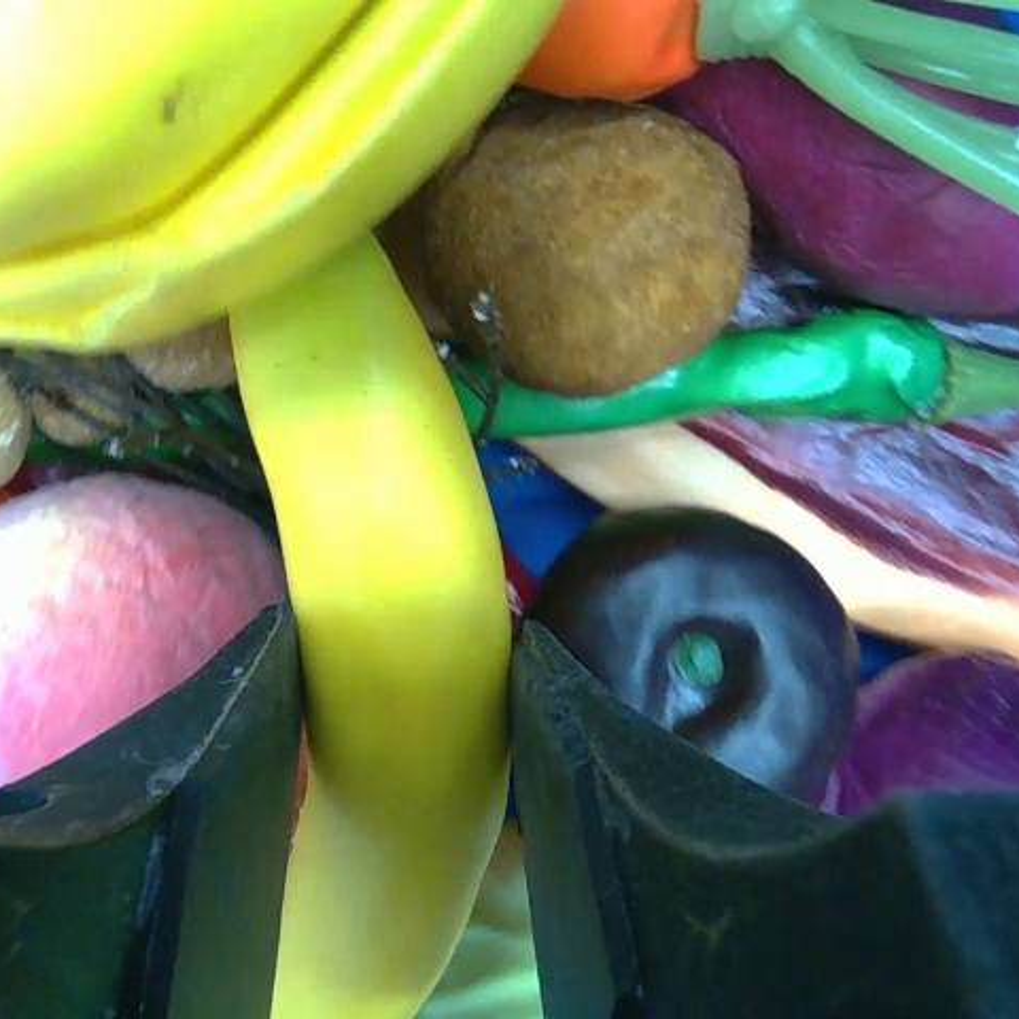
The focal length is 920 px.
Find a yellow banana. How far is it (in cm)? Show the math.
Location: (387, 529)
Edges: (303, 632), (509, 619)
Size in pixels = √((509 − 303)² + (632 − 619)²) = 206 px
Physical size ≈ 2.9 cm
Distance = focal length × physical size ÷ size in pixels = 920 × 2.9 ÷ 206 = 13.0 cm
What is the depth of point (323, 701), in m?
0.129
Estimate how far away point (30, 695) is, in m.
0.140
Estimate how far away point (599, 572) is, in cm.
15.5
